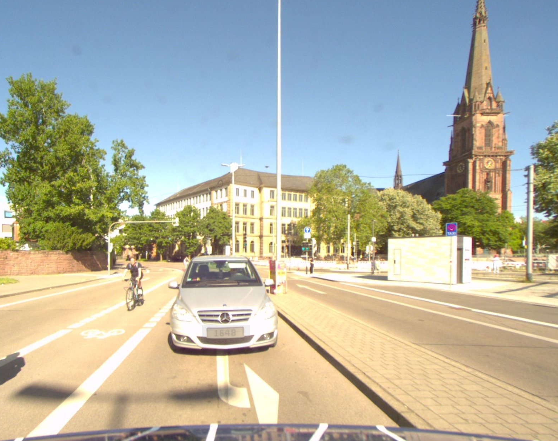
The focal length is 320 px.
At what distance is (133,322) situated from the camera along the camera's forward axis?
7681mm

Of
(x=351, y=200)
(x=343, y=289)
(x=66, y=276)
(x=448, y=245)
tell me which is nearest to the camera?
(x=343, y=289)

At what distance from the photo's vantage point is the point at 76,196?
34.8 m

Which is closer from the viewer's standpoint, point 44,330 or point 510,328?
point 44,330

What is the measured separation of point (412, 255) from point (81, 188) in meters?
29.2

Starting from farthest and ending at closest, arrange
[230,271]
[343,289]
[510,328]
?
[343,289], [510,328], [230,271]

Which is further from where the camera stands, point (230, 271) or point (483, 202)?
point (483, 202)

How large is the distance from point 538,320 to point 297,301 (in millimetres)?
6246

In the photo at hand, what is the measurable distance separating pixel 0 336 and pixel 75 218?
2806 centimetres

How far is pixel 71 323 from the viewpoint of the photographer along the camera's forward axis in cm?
741

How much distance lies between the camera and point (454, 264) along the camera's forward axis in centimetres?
2055

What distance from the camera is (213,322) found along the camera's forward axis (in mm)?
4535

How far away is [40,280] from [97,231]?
12478mm

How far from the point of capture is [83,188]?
30046mm

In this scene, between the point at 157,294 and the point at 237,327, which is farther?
the point at 157,294

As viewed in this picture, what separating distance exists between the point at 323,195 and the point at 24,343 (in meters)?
65.6

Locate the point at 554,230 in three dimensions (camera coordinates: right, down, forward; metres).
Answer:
(37.29, 2.01, 54.38)

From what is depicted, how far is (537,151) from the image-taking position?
179ft

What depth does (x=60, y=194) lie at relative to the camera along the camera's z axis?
29.8 metres

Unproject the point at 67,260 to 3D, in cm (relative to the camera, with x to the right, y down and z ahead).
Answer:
(-2107, 377, 2867)

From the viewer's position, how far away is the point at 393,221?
71.8 metres

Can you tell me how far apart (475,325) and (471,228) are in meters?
89.1

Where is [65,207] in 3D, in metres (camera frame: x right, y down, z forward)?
(-21.47, -1.47, 29.42)
